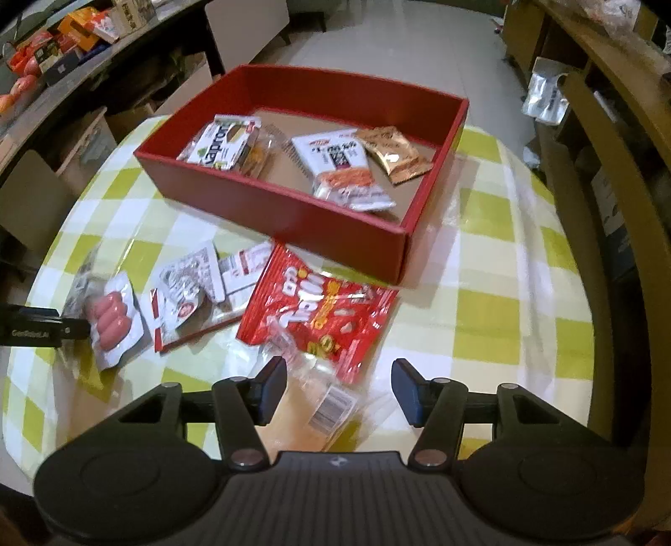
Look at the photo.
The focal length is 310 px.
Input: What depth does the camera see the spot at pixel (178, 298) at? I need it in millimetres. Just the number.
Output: 219
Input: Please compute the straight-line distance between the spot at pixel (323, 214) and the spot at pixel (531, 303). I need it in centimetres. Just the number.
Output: 18.1
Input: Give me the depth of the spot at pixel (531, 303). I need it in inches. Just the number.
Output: 8.7
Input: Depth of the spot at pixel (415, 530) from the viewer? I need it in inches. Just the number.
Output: 1.5
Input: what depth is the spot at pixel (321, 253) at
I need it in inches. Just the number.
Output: 9.6
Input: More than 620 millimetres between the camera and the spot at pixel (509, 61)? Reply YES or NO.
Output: YES.
